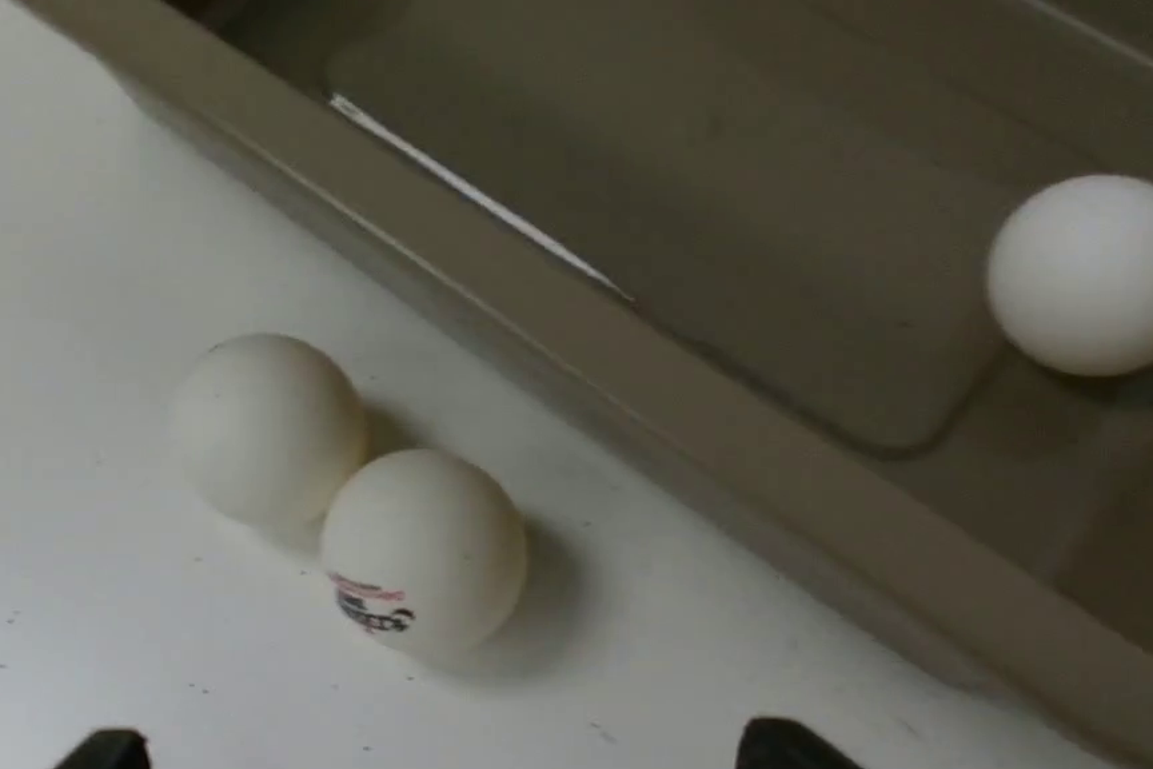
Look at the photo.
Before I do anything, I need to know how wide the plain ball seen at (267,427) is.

3.9 centimetres

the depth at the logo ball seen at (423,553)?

22.3 centimetres

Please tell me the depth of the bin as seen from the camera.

17.3 centimetres

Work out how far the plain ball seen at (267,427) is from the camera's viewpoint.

23.7 centimetres

